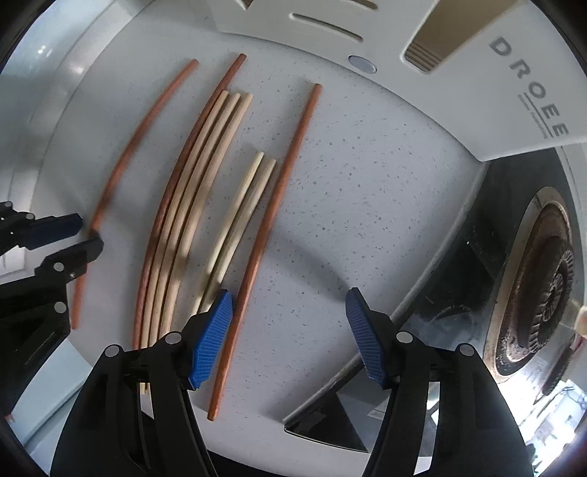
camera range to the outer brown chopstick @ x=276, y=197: 10 cm
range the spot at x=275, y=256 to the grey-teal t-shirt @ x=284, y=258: Not found
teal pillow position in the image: Not in the image
